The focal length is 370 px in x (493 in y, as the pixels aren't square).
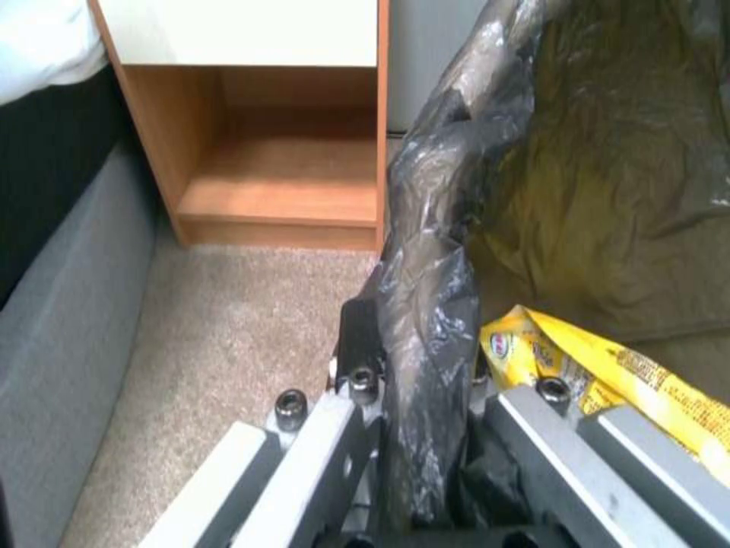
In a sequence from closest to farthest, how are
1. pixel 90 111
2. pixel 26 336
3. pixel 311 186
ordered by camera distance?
pixel 26 336
pixel 90 111
pixel 311 186

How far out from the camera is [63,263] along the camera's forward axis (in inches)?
19.36

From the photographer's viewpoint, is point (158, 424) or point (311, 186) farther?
point (311, 186)

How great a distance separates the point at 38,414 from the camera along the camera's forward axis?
0.445m

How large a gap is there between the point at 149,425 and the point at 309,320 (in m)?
0.275

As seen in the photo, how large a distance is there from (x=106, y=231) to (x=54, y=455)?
25.0 centimetres

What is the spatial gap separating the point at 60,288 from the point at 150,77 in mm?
283

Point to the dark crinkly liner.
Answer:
[426,320]

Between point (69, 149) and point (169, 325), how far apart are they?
25.6 centimetres

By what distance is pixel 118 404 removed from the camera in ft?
1.930

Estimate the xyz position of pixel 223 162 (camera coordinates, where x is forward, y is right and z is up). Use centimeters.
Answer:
(77.4, -29.2, 17.8)

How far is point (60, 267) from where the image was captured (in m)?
0.487

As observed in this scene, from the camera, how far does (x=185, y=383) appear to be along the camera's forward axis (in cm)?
60.6

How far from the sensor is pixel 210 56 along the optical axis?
1.615 ft

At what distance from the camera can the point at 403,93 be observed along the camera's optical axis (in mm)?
830

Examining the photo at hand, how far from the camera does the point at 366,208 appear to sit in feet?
2.321

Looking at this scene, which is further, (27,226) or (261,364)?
(261,364)

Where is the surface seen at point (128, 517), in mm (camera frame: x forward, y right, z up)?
(506, -322, -244)
